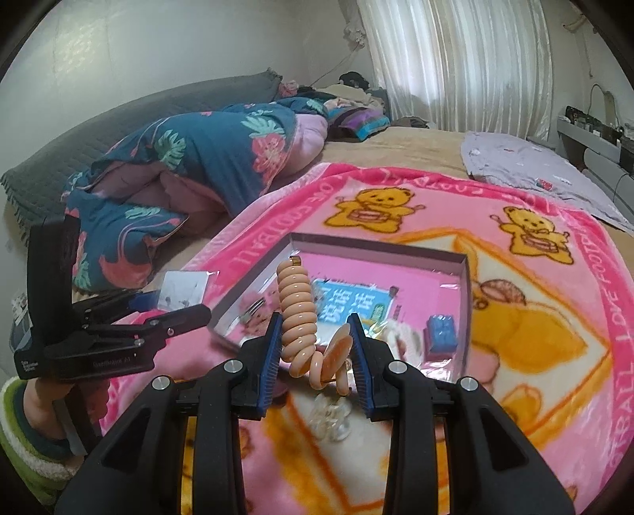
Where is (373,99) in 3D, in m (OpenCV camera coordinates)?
(0.591, -1.602, 1.981)

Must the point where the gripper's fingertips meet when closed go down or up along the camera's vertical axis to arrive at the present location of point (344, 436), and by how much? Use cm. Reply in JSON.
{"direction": "down", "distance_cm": 12.7}

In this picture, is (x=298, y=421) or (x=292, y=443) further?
(x=298, y=421)

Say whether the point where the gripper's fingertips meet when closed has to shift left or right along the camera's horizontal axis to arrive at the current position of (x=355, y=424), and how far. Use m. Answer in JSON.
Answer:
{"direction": "right", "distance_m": 0.039}

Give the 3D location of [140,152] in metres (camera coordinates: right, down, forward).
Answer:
(-0.423, -0.263, 0.437)

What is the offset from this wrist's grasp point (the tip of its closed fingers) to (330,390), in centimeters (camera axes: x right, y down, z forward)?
(1.4, 8.5, 7.4)

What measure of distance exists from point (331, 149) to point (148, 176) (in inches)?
33.06

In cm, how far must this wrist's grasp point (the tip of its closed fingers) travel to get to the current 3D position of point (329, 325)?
15.3

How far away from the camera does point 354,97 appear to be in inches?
72.72

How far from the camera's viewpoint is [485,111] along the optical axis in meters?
1.64

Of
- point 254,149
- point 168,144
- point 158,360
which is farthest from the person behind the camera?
point 254,149

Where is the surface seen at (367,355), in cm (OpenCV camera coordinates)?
(1.9, 3.5, 8.3)

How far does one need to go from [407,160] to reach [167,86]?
1.60m

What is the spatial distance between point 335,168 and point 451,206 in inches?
14.05

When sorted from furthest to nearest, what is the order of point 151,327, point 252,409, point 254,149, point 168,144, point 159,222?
point 254,149 > point 159,222 > point 168,144 > point 151,327 > point 252,409

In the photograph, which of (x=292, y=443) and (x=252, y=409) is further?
(x=292, y=443)

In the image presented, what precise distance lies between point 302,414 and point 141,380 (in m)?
0.24

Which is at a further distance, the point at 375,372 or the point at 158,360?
the point at 158,360

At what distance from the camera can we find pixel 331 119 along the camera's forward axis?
117.2cm

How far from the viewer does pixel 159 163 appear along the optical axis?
47.9cm

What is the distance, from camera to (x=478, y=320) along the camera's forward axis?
0.25 metres

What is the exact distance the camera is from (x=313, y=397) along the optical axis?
0.735 ft

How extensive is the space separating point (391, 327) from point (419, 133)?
1.34 m

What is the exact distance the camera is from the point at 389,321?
25.4 cm

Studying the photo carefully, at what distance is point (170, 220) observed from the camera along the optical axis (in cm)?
50.8

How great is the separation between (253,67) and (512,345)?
2.44 metres

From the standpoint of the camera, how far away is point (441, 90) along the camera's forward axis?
1757 millimetres
